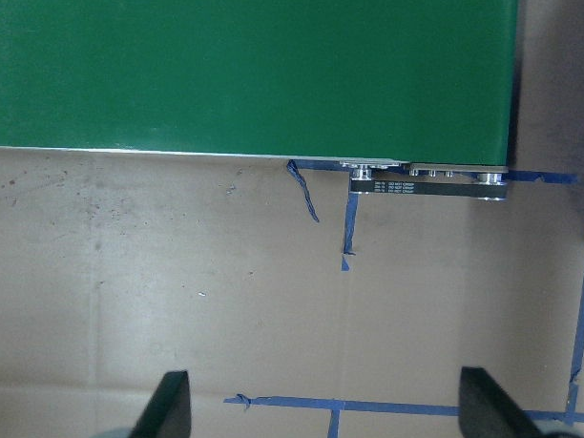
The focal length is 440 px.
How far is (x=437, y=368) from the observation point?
441 mm

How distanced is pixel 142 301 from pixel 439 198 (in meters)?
0.30

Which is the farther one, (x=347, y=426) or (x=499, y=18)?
(x=347, y=426)

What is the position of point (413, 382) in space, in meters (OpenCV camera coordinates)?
(0.122, 0.163, 0.443)

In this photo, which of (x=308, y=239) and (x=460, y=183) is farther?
(x=308, y=239)

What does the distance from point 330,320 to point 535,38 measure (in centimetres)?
32.7

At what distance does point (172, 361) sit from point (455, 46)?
0.38 m

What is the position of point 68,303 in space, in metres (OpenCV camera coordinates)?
(-0.221, 0.084, 0.434)

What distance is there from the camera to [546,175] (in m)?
0.42

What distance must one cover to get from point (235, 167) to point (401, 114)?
6.33 inches

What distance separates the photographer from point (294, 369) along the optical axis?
442 mm

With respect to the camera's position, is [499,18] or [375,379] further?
[375,379]

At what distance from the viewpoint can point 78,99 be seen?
1.153ft

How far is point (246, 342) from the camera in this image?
439mm

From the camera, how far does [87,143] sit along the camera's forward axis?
0.35 metres

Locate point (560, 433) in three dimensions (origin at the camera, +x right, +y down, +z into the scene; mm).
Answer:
(65, 52, 106)

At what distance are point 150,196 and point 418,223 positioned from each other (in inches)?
10.21

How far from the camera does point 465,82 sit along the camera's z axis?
35.0 centimetres

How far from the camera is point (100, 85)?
35.1cm

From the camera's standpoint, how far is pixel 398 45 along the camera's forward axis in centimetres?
34.7

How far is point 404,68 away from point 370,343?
0.26m
